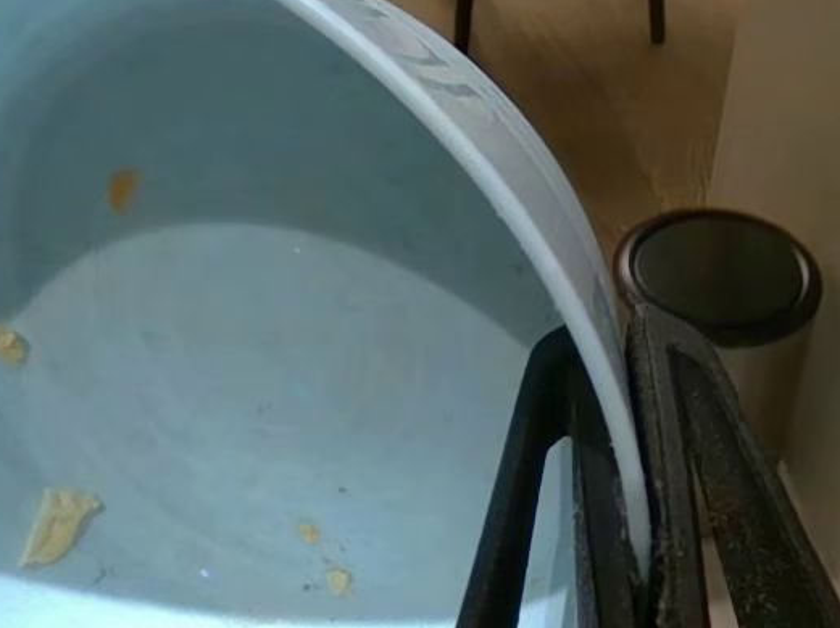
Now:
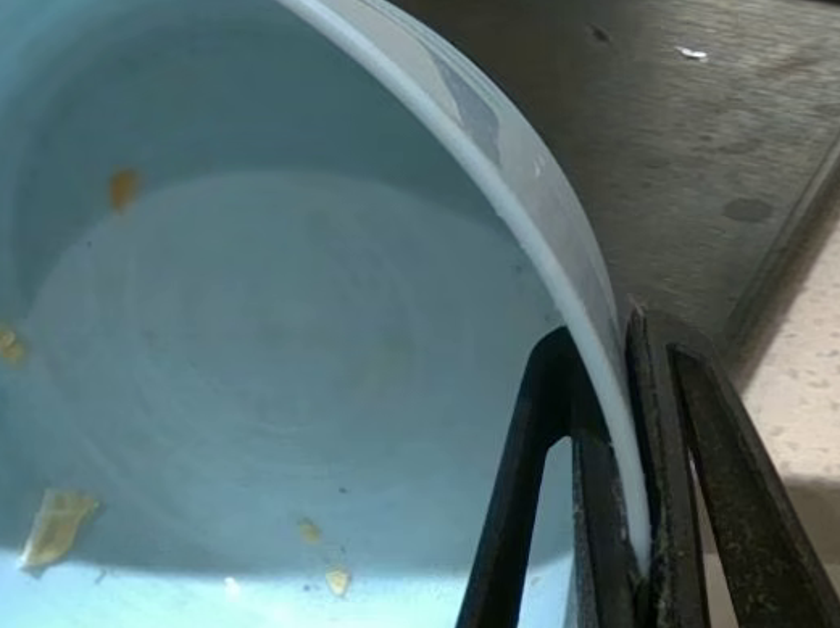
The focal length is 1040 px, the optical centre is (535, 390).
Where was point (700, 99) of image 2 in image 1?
out of view
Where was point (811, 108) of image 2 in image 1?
out of view
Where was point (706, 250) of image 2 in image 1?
out of view
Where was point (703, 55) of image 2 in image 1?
out of view
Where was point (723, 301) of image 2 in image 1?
out of view
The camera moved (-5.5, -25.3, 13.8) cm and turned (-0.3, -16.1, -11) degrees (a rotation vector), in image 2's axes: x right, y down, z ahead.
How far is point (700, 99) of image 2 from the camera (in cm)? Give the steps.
In image 1: out of view, so can't triangulate
Depth ≈ 35.7 cm
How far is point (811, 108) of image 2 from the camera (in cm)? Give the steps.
In image 1: out of view, so can't triangulate
Depth ≈ 34.9 cm
